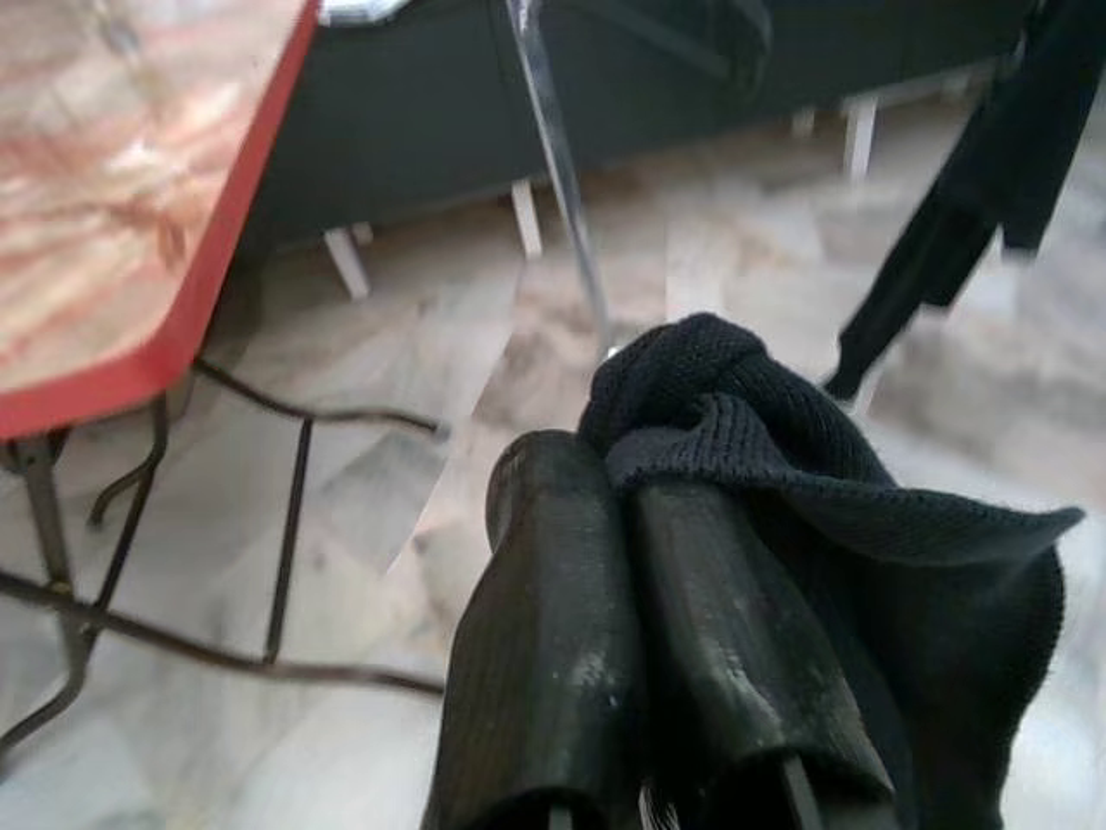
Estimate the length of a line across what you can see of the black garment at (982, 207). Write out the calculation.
True span ≈ 11.1 cm
Opposite edges: (938, 180), (1040, 242)
Apparent span = sqrt((1040 - 938)^2 + (242 - 180)^2) = 119 px
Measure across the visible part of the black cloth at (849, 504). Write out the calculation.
True span ≈ 7.7 cm
Opposite edges: (691, 319), (1024, 708)
Apparent span = sqrt((1024 - 691)^2 + (708 - 319)^2) = 512 px
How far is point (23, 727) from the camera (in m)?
0.815
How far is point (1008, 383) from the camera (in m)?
1.050
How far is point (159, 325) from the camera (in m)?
0.235
